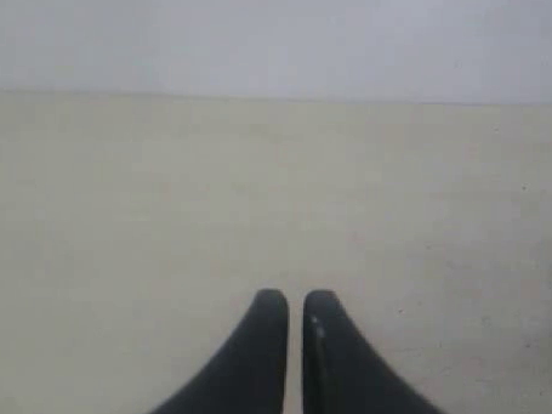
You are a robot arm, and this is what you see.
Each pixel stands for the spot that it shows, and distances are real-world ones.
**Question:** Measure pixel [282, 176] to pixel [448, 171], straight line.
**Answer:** About 14.5 centimeters apart.

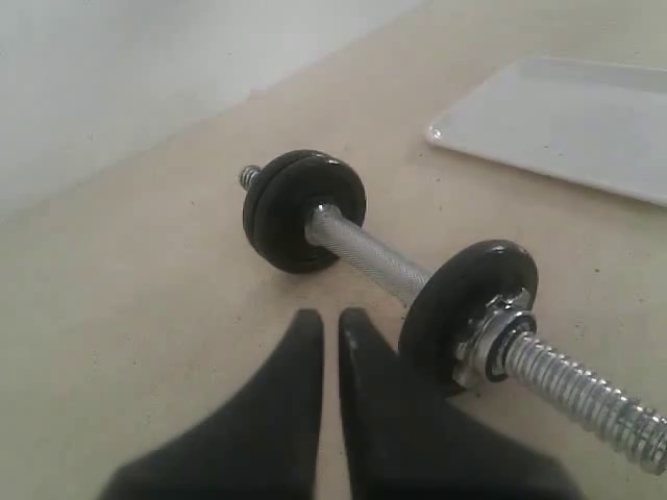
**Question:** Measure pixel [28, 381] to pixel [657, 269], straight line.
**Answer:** About 41.9 centimeters apart.

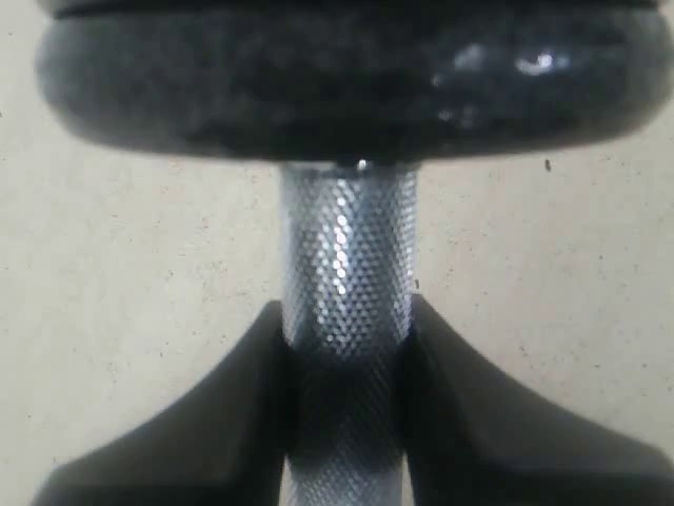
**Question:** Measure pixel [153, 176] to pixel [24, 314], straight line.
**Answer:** About 10.5 centimeters apart.

